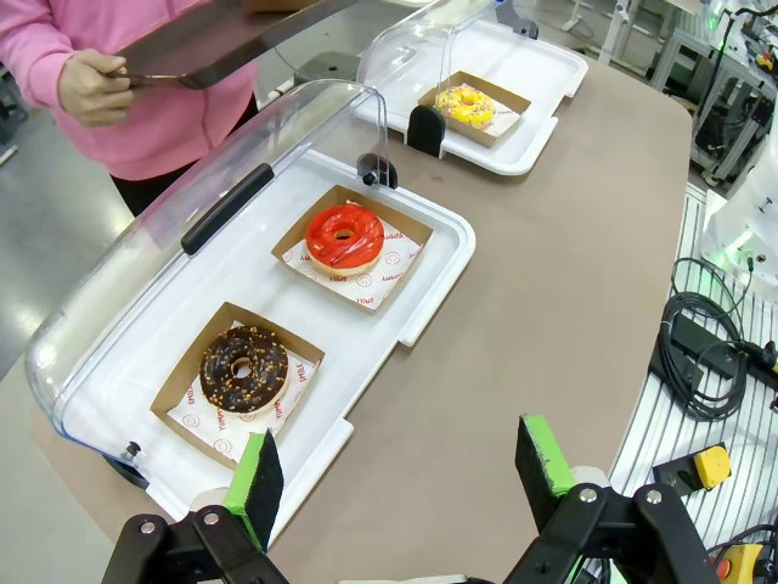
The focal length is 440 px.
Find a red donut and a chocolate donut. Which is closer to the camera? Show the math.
Red donut: pixel (344, 236), depth ≈ 50.3 cm
Chocolate donut: pixel (244, 365), depth ≈ 41.9 cm
Depths: 41.9 < 50.3
Closer to the camera: chocolate donut
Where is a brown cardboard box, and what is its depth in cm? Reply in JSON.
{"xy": [187, 370], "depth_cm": 41.9}
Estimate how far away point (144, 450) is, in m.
0.387
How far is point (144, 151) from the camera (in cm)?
60.5
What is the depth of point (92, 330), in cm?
27.4
